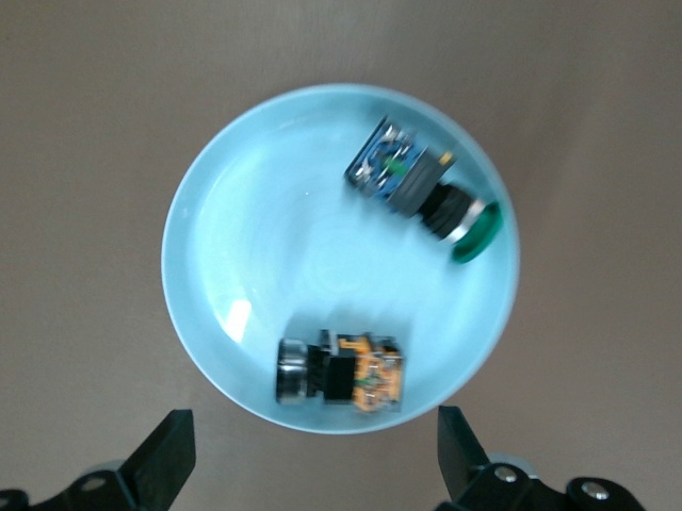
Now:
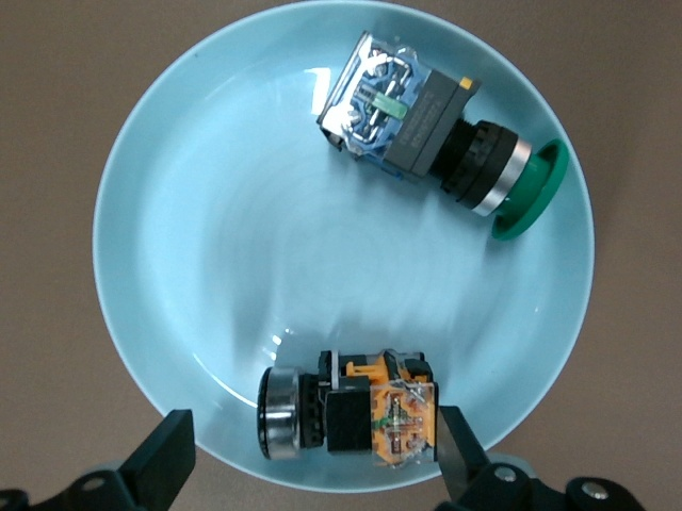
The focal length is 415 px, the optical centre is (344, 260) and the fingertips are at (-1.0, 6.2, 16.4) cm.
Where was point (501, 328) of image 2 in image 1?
[449, 323]
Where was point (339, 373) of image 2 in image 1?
[338, 345]
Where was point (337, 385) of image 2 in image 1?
[337, 353]
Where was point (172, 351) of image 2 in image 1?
[205, 319]
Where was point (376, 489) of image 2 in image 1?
[349, 431]
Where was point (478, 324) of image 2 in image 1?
[433, 319]
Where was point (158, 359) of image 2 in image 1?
[195, 324]
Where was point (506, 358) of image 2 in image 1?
[451, 343]
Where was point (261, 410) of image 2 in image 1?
[278, 368]
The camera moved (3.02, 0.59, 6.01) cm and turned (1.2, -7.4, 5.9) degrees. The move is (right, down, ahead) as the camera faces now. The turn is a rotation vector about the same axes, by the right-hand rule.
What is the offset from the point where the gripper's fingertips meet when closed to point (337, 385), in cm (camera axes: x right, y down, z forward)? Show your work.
In image 1: (337, 353)
Lens distortion: small
Without the rotation = (337, 353) rotated by (-1.2, 7.4, -5.9) degrees = (401, 360)
Shift in x = 401 - 337 = 64 px
Pixels from centre = 401 - 344 = 57 px
Depth = (focal length * move right - pixels from centre * move ahead) / shift = (415 * 3.02 - 57 * 6.01) / 64 = (1253.3 - 342.57) / 64 = 910.73 / 64 = 14.2 cm
Right of the camera = (x - centre x) * depth / focal length = (337 - 344) * 14.2 / 415 = -0.2 cm
Down from the camera = (y - centre y) * depth / focal length = (385 - 260) * 14.2 / 415 = 4.3 cm
From the fingertips = (right, down, depth) - fingertips = (-0.2, 4.3, 14.2) - (-1.0, 6.2, 16.4) = (0.8, -1.9, -2.2) cm
Would closing now pinch that exact spot? no
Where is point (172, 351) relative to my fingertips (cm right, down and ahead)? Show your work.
In image 1: (205, 319)
Lens distortion: small
Without the rotation = (205, 319) rotated by (-1.2, 7.4, -5.9) degrees = (269, 337)
Shift in x = 269 - 172 = 97 px
Pixels from centre = 269 - 344 = -75 px
Depth = (focal length * move right - pixels from centre * move ahead) / shift = (415 * 3.02 - (-75) * 6.01) / 97 = (1253.3 - (-450.75)) / 97 = 1704.05 / 97 = 17.6 cm
Right of the camera = (x - centre x) * depth / focal length = (172 - 344) * 17.6 / 415 = -7.3 cm
Down from the camera = (y - centre y) * depth / focal length = (351 - 260) * 17.6 / 415 = 3.9 cm
From the fingertips = (right, down, depth) - fingertips = (-7.3, 3.9, 17.6) - (-1.0, 6.2, 16.4) = (-6.3, -2.3, 1.2) cm
Would closing now pinch that exact spot? no
